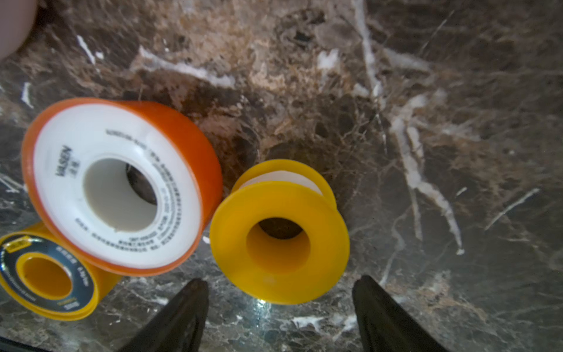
Input: From the camera's perspective, is 'to the right of the adjacent orange spool @ 176,182' a wrong description of where the yellow tape spool @ 278,277 is?
Output: no
Input: Switching this landscape shot to portrait by rotating it 90 degrees to the right, is the yellow tape spool @ 278,277 below or above the adjacent orange spool @ 176,182?
Output: below
Input: A scanner reads this picture one horizontal line at a time, beginning with the top line. Which of the yellow tape spool @ 278,277 or the adjacent orange spool @ 176,182 does it reach first?
Output: the adjacent orange spool
